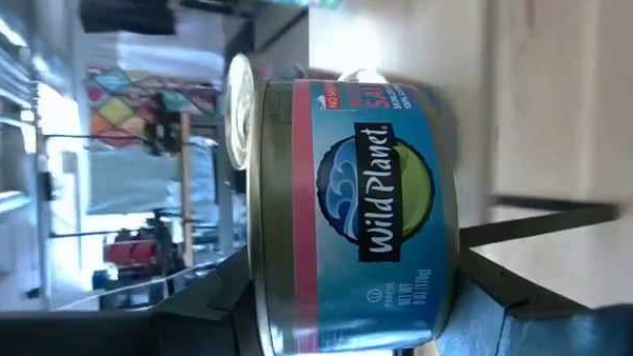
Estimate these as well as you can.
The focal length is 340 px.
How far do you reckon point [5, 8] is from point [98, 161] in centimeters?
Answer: 183 cm.
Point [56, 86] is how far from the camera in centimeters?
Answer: 404 cm.
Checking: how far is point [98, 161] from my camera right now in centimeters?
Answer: 409 cm.
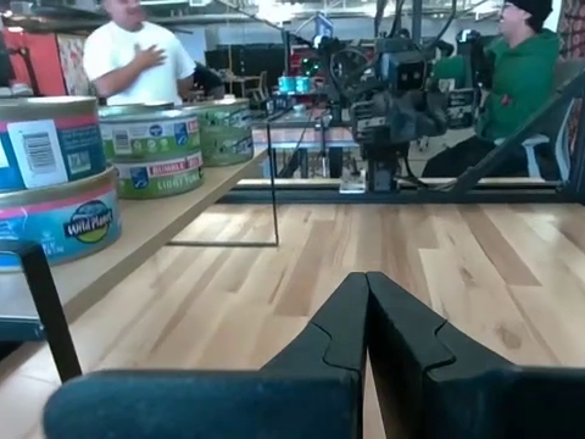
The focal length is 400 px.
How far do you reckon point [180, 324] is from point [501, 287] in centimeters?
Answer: 36 cm.
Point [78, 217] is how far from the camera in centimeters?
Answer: 23 cm.
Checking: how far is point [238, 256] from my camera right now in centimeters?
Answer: 57 cm.
